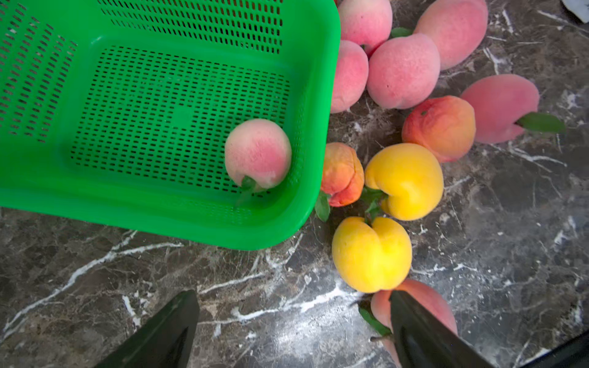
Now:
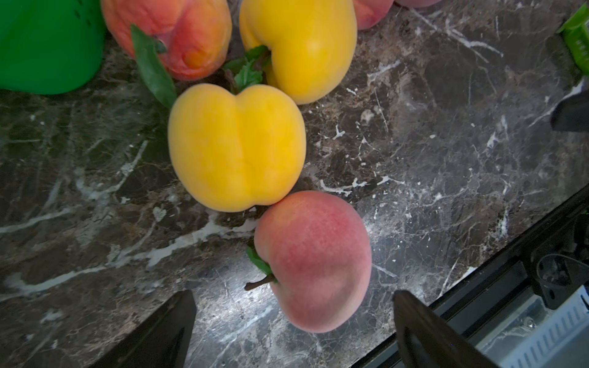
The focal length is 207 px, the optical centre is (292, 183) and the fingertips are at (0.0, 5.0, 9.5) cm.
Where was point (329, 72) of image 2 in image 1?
[424, 206]
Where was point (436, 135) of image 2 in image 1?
[503, 232]
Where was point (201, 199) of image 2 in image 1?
[353, 286]
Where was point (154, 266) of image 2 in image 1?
[303, 312]
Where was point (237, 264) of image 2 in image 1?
[353, 319]
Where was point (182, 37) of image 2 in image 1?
[343, 194]
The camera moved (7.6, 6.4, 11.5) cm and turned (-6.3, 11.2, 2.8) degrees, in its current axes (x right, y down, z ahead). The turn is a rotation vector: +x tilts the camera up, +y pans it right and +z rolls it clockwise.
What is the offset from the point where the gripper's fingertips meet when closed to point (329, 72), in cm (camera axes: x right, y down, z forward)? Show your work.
Same point in image 1: (424, 206)
Lens distortion: small, but non-square pixels can throw off triangulation
Estimated depth: about 13.1 cm
Right of the camera: about 2.4 cm
Down from the camera: about -6.6 cm
Offset = (right, down, depth) - fingertips = (2.4, -6.6, 13.1) - (0.0, 5.0, 9.5) = (2.4, -11.6, 3.6) cm
If I closed now, would that point be between the fingertips? no
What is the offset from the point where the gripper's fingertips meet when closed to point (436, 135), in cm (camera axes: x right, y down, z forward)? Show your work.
Same point in image 1: (503, 232)
Lens distortion: small, but non-square pixels can throw off triangulation
Estimated depth: about 21.9 cm
Right of the camera: about 15.3 cm
Down from the camera: about -4.8 cm
Offset = (right, down, depth) - fingertips = (15.3, -4.8, 21.9) - (0.0, 5.0, 9.5) = (15.3, -9.8, 12.4) cm
If I closed now, would that point be between the fingertips? no
